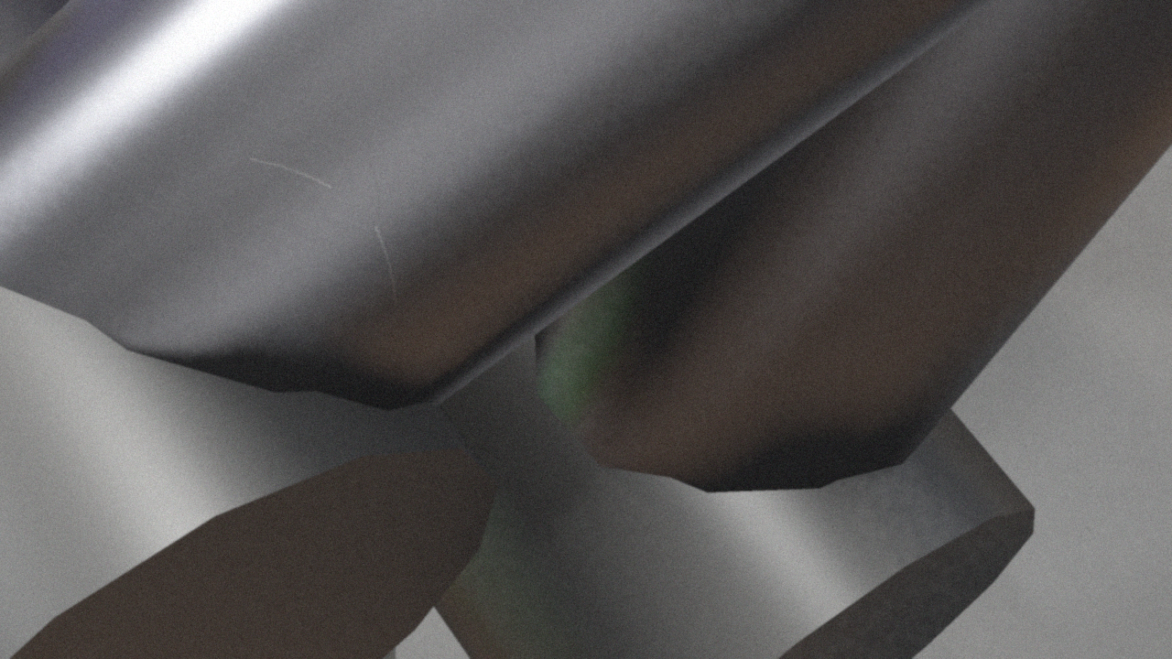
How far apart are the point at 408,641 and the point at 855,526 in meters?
0.183

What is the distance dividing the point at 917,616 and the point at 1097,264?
21.8 cm

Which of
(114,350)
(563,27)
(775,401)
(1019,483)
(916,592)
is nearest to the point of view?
(563,27)

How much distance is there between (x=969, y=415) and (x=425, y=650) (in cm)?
15.9

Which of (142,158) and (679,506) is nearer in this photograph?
(142,158)

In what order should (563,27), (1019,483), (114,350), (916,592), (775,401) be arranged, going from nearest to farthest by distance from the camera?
(563,27) < (114,350) < (775,401) < (916,592) < (1019,483)

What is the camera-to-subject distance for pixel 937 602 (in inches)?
14.07

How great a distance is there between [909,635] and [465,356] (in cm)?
14.4

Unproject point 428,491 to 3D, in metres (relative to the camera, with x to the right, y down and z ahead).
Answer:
(-0.021, 0.022, 0.270)

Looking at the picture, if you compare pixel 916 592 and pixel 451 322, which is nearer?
pixel 451 322

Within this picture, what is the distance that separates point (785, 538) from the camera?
31.3 centimetres

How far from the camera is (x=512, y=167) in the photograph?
231mm

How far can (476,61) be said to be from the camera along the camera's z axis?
0.734ft

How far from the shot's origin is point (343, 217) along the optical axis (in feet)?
0.769

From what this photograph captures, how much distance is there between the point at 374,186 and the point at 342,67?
14 millimetres

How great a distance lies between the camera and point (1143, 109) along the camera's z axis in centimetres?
25.9

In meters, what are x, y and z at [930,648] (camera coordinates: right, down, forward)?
(0.086, 0.079, 0.505)

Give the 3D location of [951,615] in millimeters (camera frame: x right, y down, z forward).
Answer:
(69, 54, 380)

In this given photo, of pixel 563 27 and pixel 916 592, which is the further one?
pixel 916 592

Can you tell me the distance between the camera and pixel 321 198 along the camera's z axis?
23.3cm

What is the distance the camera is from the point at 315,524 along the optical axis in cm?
25.6

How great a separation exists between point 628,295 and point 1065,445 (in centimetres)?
25.4

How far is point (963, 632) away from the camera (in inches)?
19.93
